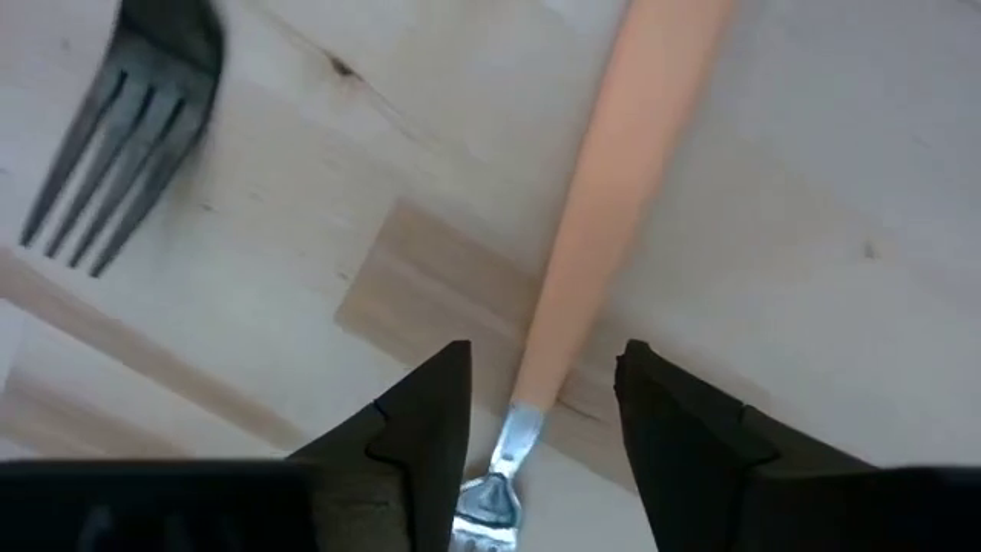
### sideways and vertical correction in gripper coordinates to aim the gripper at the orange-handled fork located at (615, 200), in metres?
right: 0.016 m; up: 0.034 m

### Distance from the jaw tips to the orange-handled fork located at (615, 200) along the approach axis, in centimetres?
approx. 1.1 cm

